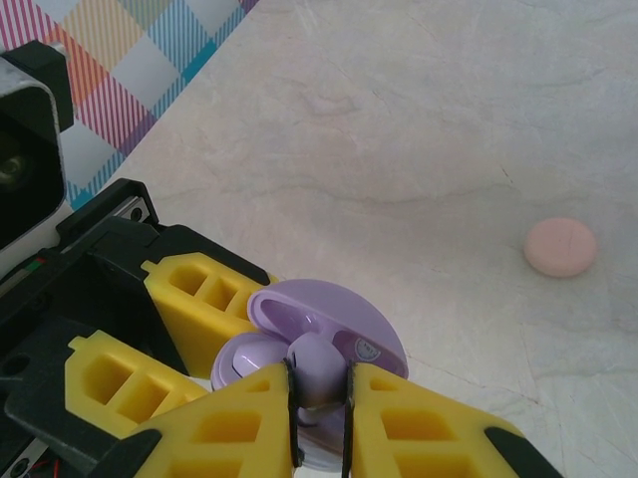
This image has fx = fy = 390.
What depth would a depth sensor at the camera report for the spot at (x=230, y=372)? Round it. 0.10 m
Is the spot at (x=428, y=347) nearer to the camera than the spot at (x=125, y=150), or the other way round? The spot at (x=428, y=347)
Say the depth of the spot at (x=172, y=449). Round it. 0.06 m
Compute the depth of the spot at (x=430, y=199) in camera coordinates. Round it. 0.39 m
Find the depth of the spot at (x=279, y=462). Round it. 0.06 m
I need to know if the spot at (x=307, y=176) is closer than 0.3 m to the camera. No
